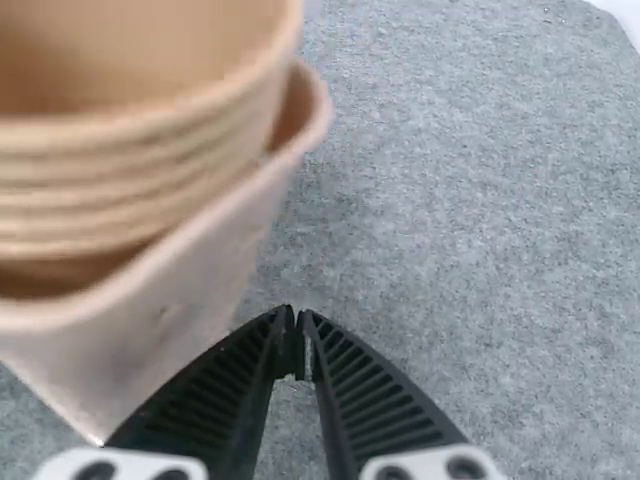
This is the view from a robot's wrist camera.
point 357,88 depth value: 35.2 cm.
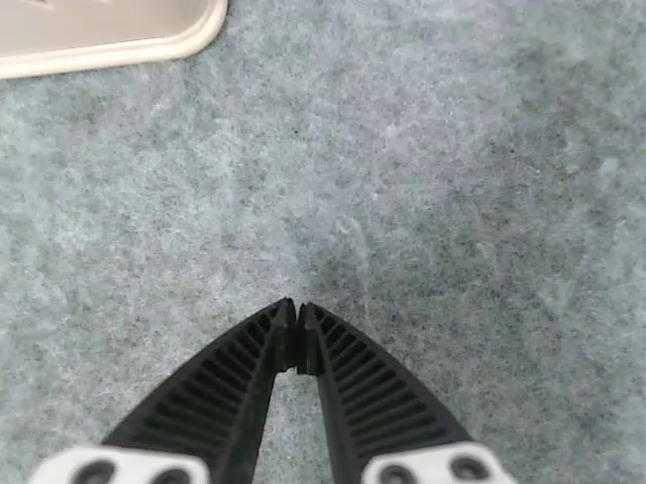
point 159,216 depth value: 14.7 cm.
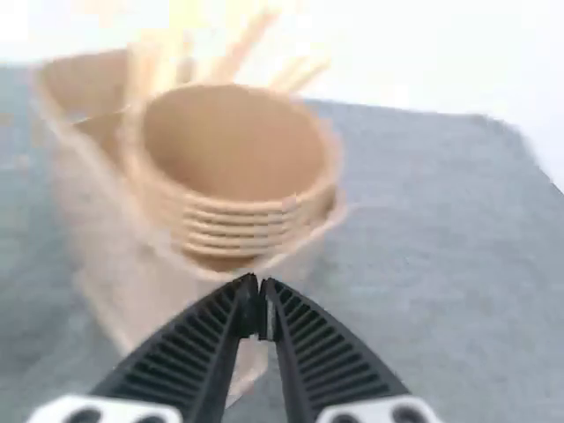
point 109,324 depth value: 26.5 cm.
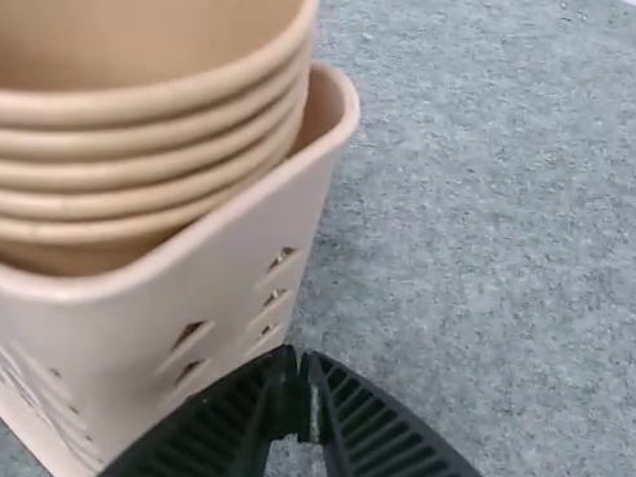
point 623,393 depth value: 26.7 cm.
